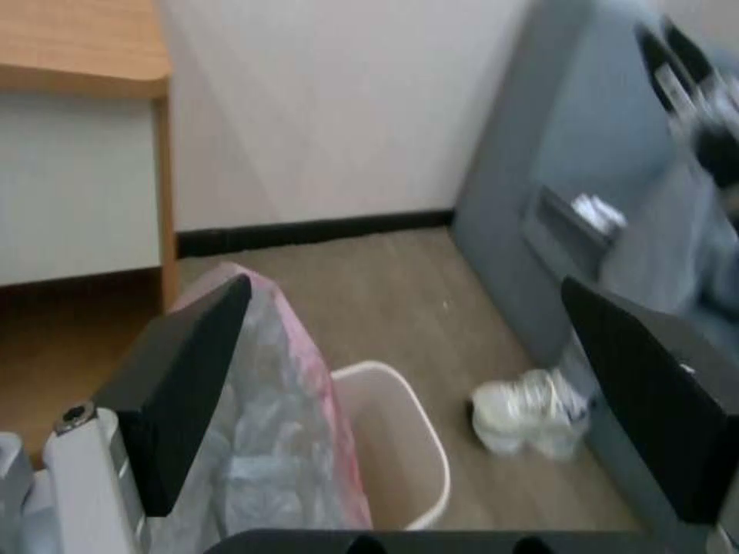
**How far does the camera sit from the point at column 38, row 344? I need it in cm. Round it. Return JSON.**
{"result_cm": 54}

**How far does the camera sit from the can seen at column 400, row 443? I need it in cm. Round it. Return JSON.**
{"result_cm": 41}

**How far does the camera sit from the bag seen at column 261, row 430? I need it in cm. Round it. Return JSON.**
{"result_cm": 30}

**How far does the camera sit from the point at column 416, row 139? I need it in cm. Round it. Return JSON.**
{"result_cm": 96}

**How far does the camera sit from the point at column 366, row 183? I need it in cm. Round it. Return JSON.**
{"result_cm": 95}

